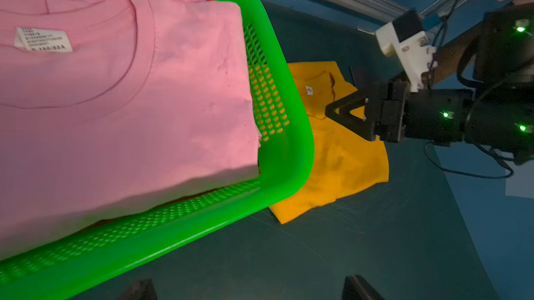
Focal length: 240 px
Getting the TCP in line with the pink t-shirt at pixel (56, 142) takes 151 mm to the left and 1 mm up.
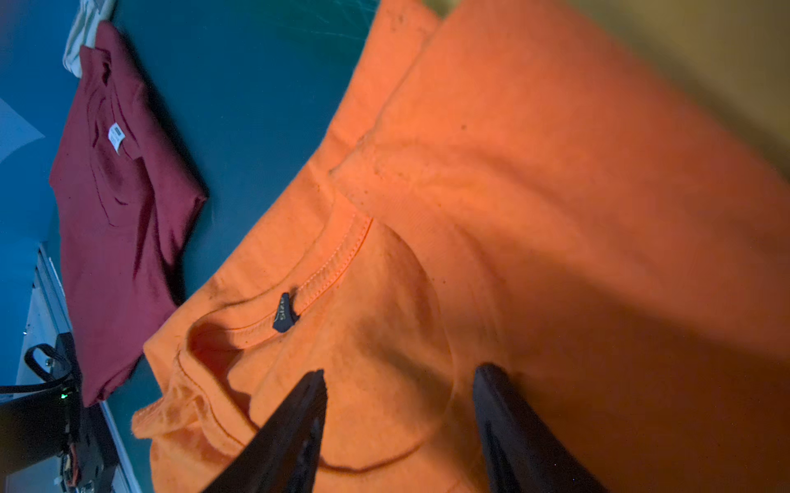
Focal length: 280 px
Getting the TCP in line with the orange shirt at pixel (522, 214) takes 39 mm to the right and 56 mm up.
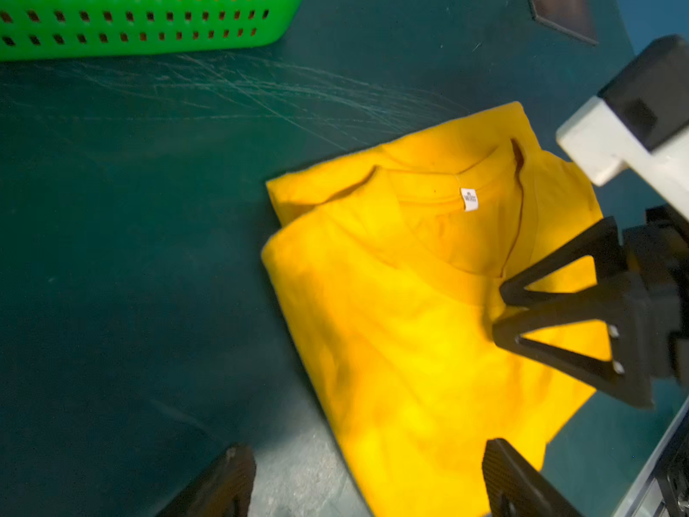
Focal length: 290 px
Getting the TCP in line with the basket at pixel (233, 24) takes 68 mm to the left and 124 mm up.
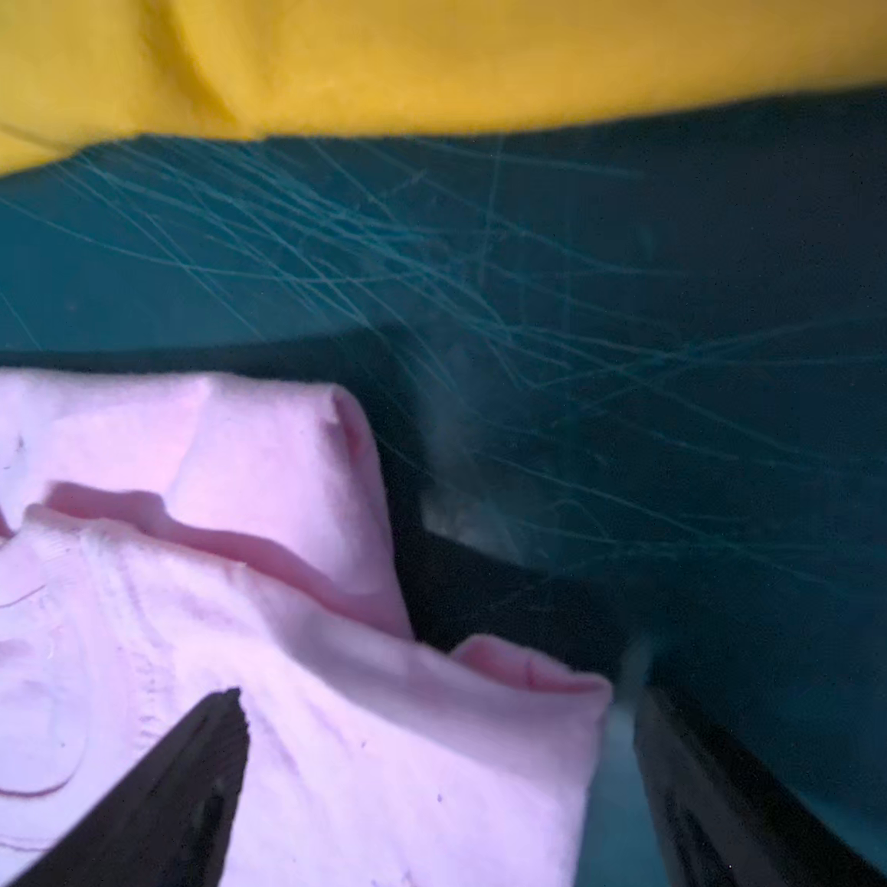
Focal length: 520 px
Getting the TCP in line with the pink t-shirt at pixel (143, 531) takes 65 mm to the left and 20 mm up.
